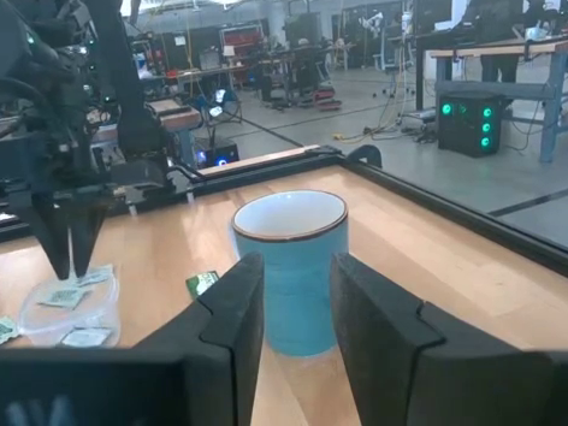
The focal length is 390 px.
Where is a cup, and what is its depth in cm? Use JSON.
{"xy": [290, 225], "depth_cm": 29.6}
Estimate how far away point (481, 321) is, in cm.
33.4
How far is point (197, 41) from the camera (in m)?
4.232
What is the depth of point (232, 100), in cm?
429.4
